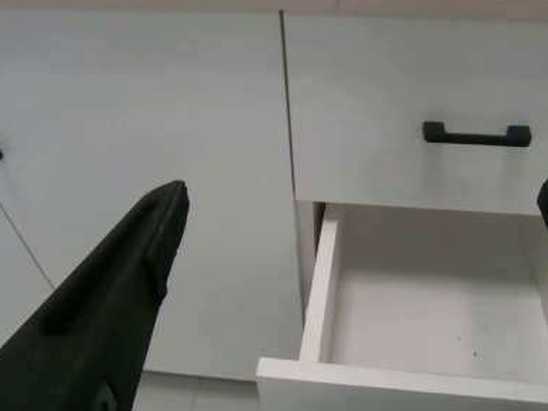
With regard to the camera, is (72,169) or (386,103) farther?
(72,169)

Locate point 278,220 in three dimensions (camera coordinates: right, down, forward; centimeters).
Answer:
(0.8, 1.8, 56.0)

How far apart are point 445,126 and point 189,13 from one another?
25.5 centimetres

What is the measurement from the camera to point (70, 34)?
46.4 cm

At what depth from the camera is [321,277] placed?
1.625 feet

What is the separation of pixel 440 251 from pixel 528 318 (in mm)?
152

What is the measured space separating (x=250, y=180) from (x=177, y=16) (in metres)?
0.18

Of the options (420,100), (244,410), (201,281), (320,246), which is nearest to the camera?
(420,100)

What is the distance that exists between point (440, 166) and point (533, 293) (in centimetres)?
27.3

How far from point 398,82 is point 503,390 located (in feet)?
0.90

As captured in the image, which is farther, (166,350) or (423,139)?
(166,350)

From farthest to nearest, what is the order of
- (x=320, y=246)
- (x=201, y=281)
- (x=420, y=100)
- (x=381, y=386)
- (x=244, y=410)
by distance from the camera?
(x=244, y=410) → (x=201, y=281) → (x=320, y=246) → (x=420, y=100) → (x=381, y=386)

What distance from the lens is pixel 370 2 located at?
14.66 inches

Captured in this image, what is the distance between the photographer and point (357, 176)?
498 millimetres

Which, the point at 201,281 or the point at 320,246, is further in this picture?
the point at 201,281

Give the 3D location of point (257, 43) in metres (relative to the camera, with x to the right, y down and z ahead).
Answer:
(-0.013, -0.144, 0.429)

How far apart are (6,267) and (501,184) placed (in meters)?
0.68

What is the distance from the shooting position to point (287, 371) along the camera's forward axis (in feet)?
1.17

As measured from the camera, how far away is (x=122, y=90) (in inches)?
19.34

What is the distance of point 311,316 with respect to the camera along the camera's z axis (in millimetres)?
462

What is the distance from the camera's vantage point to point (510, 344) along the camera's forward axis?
0.55 metres

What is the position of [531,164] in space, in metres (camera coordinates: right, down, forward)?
(0.261, -0.042, 0.448)

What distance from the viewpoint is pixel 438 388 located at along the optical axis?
0.33 metres
